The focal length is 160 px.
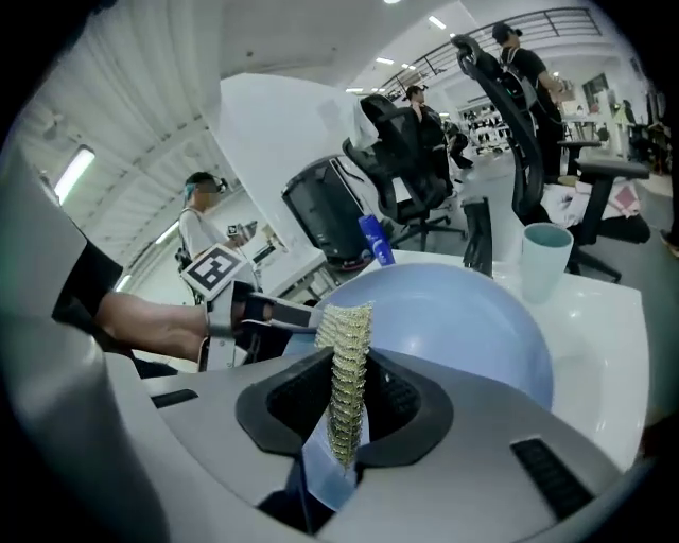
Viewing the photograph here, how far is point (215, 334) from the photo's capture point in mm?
129

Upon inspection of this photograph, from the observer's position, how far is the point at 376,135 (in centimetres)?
69.8

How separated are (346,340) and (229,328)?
0.126 m

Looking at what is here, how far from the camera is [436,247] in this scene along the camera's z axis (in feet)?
4.076

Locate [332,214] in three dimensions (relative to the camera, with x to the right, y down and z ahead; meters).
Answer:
(-0.134, -0.483, 1.343)

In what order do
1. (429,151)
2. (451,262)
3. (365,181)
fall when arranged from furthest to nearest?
(365,181) → (429,151) → (451,262)

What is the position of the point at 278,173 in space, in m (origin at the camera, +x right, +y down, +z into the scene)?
(-0.762, -1.062, 1.516)

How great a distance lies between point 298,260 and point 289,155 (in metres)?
1.457

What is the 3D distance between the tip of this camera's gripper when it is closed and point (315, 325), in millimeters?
74

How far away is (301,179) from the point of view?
1.214m

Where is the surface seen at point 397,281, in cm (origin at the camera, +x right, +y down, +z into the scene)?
(6.1, 1.4, 19.2)

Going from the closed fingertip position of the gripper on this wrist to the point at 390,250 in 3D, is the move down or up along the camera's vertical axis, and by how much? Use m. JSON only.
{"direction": "up", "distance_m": 0.108}

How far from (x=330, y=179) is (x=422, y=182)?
757 millimetres

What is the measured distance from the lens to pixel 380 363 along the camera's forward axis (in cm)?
7.3

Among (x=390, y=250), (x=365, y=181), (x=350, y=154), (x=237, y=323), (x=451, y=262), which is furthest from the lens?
(x=365, y=181)

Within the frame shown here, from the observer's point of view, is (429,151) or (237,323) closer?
(237,323)

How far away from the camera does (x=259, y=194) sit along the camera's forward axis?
142.3cm

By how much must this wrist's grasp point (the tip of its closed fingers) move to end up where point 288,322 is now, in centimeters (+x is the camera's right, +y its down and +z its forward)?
(-5.7, 0.3, 5.4)

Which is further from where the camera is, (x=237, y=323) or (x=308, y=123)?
(x=308, y=123)

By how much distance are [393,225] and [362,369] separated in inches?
72.87

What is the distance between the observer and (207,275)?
14.5 cm

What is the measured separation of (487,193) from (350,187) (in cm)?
170.7

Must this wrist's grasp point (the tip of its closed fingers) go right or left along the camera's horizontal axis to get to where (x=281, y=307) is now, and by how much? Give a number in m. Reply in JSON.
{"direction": "left", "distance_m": 0.066}

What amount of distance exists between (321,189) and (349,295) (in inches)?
50.22

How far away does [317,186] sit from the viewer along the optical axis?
48.46 inches

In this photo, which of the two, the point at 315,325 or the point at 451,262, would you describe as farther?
the point at 451,262

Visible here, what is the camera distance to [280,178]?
1.536 metres
